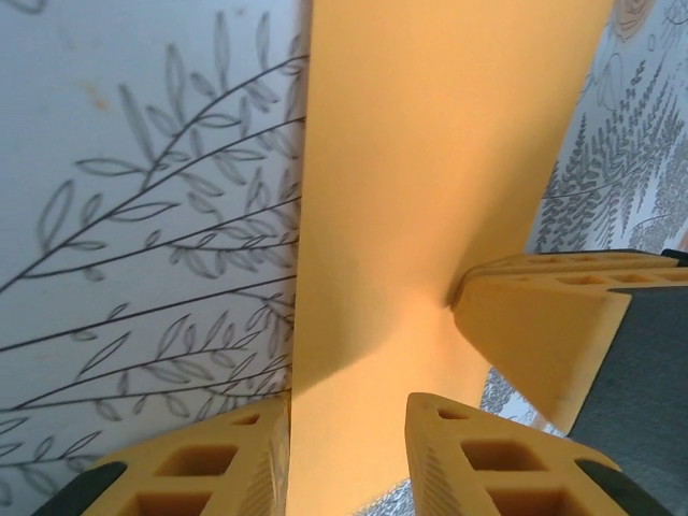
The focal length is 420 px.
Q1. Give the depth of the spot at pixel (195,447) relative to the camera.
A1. about 2.8in

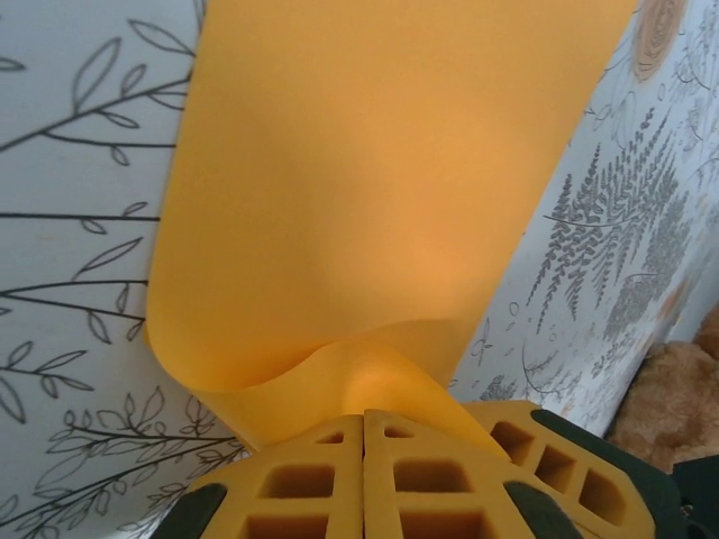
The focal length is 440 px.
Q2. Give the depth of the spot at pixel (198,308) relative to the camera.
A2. about 2.7in

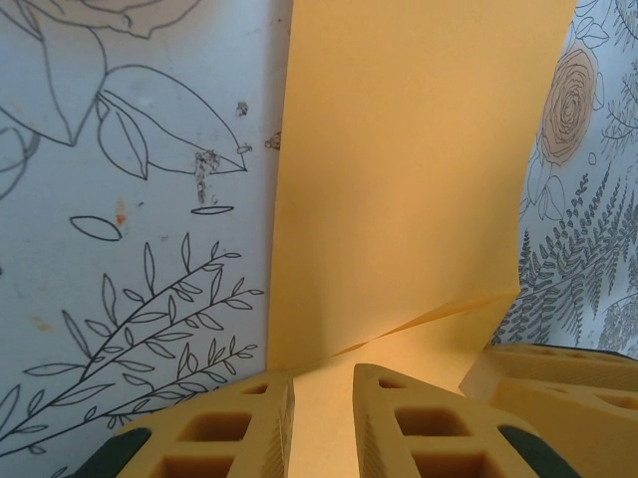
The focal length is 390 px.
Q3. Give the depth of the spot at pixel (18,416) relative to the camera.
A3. about 2.4in

